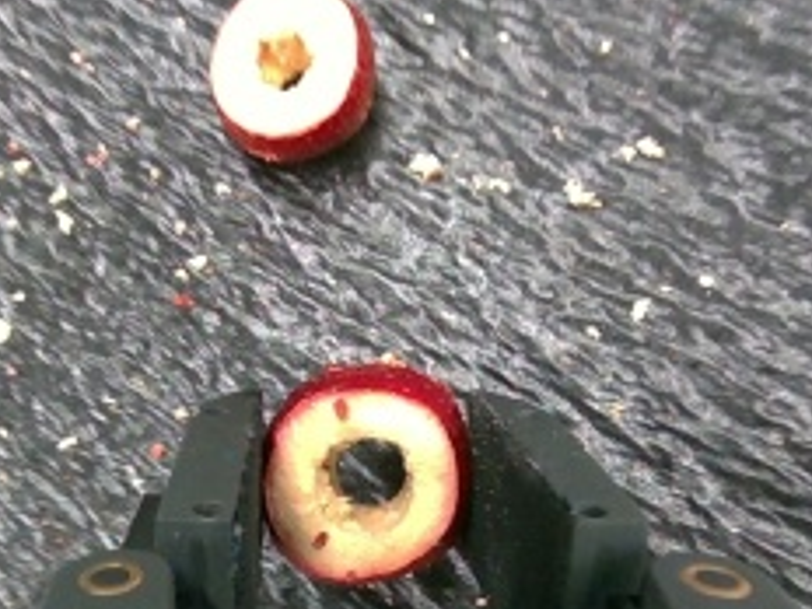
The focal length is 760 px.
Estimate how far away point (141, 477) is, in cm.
14.2
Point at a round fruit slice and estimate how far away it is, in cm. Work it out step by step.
Location: (348, 411)
Endpoints: (365, 365), (365, 582)
Apparent size = 582 − 365 = 217 px
Actual size ≈ 2.8 cm
Depth = focal length × actual size / apparent size = 760 × 2.8 / 217 = 9.8 cm
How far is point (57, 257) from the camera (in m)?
0.15
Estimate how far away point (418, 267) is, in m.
0.14
